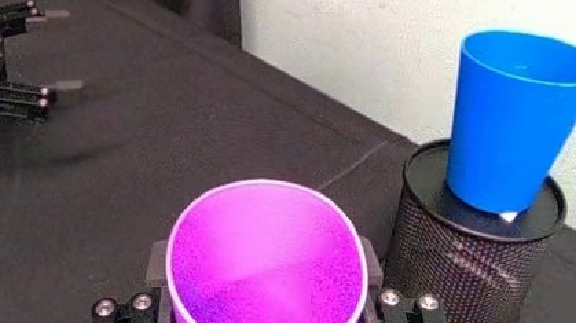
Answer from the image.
**Question:** Compute the real length of the blue cup near (527, 85). Use millimeters. A rough figure will do. Answer in a sentence.
**Answer:** I'd guess 93 millimeters.

**Question:** Which has the larger distance to the camera, the purple cup near (267, 274) or the blue cup near (527, 85)? Answer in a sentence.
**Answer:** My answer is the blue cup.

